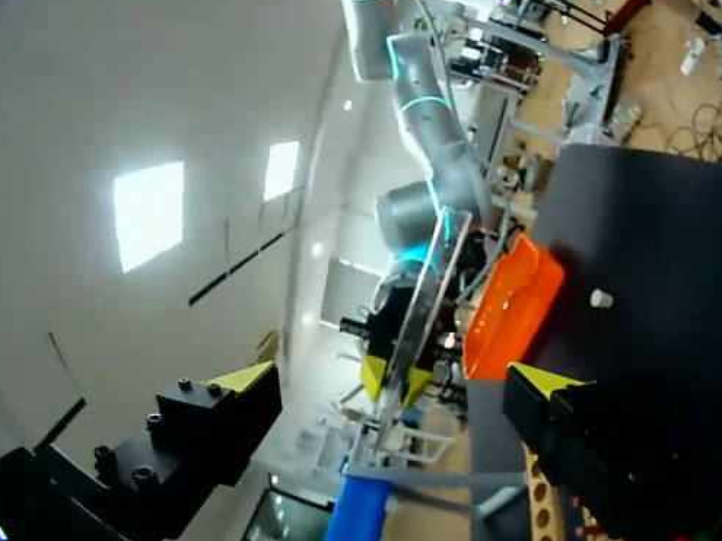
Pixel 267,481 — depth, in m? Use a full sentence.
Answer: Pixel 267,481 is at a depth of 4.6 m.
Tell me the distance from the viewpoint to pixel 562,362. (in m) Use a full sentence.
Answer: The depth of pixel 562,362 is 0.4 m.
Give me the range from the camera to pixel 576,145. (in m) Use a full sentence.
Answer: The distance between the lens and pixel 576,145 is 0.5 m.
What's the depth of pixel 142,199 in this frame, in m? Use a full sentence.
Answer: From where the picture was taken, pixel 142,199 is about 1.5 m away.
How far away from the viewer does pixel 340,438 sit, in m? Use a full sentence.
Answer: In camera coordinates, pixel 340,438 has a depth of 4.6 m.
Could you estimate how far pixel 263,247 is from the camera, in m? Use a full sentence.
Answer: Along the camera's viewing axis, pixel 263,247 is 3.4 m out.
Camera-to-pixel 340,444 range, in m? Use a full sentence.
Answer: Along the camera's viewing axis, pixel 340,444 is 4.5 m out.
